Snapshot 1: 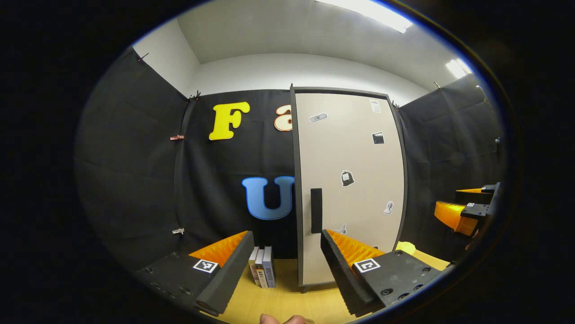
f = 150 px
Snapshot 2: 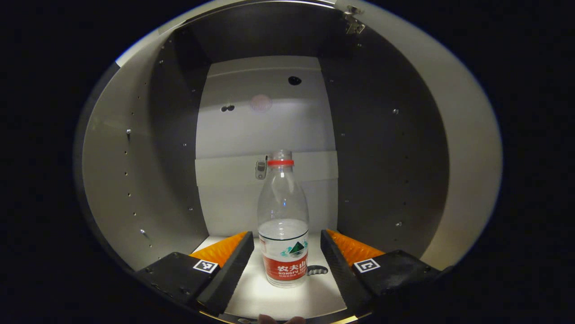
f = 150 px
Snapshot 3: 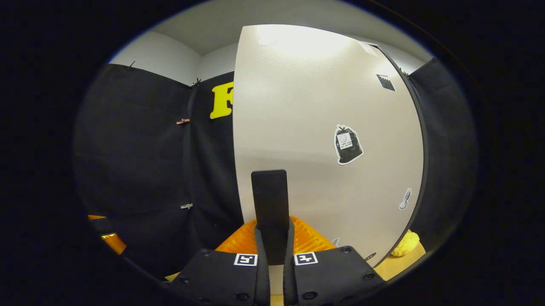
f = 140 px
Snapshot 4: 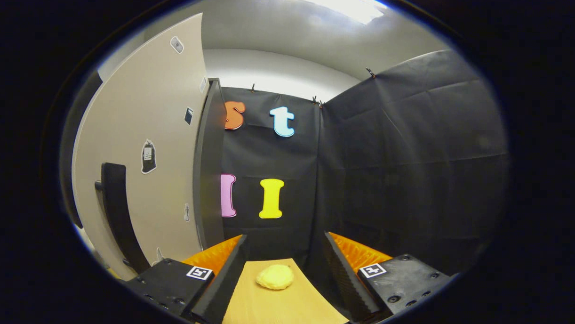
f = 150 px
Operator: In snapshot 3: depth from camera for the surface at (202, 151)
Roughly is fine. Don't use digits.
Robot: seventy-four centimetres
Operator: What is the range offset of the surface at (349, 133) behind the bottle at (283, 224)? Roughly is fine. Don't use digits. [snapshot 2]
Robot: twelve centimetres
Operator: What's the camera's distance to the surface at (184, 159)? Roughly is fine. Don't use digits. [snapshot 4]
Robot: twenty-nine centimetres
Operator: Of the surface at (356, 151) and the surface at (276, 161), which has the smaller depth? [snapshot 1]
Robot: the surface at (356, 151)
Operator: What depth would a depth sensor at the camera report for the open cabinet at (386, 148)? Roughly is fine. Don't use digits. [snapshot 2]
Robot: sixteen centimetres
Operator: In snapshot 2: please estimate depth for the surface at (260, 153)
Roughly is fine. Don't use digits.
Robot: thirty-three centimetres
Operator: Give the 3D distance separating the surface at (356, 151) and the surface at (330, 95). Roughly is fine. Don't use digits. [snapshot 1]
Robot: twenty-three centimetres
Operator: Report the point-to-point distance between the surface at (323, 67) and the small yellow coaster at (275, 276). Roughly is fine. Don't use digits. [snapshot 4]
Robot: two hundred eight centimetres
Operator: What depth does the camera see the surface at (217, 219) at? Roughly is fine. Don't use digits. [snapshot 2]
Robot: thirty-two centimetres
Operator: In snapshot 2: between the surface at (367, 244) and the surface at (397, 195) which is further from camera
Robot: the surface at (367, 244)
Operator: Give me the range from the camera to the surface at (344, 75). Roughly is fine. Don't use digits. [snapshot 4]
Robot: one hundred fifty centimetres
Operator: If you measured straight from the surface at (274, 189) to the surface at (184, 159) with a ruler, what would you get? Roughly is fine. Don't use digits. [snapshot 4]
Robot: seventy-three centimetres
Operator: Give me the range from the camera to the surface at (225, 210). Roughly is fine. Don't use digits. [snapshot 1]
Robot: seventy-eight centimetres
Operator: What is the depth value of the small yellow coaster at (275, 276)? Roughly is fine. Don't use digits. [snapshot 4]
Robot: forty-five centimetres
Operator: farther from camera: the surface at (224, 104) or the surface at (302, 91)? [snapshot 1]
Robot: the surface at (224, 104)
